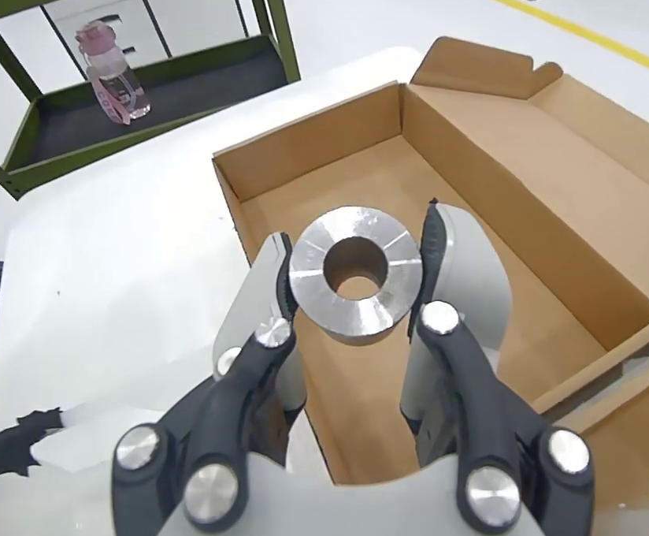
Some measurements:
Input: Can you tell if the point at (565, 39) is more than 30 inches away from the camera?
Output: Yes
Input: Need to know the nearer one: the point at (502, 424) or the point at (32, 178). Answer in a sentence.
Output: From the camera's viewpoint, the closer of the point at (502, 424) and the point at (32, 178) is the point at (502, 424).
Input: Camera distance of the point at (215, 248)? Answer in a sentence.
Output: From the viewpoint of this photo, the point at (215, 248) is 15.4 inches away.
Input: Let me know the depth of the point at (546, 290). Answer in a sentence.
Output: The picture puts the point at (546, 290) at a depth of 11.2 inches.
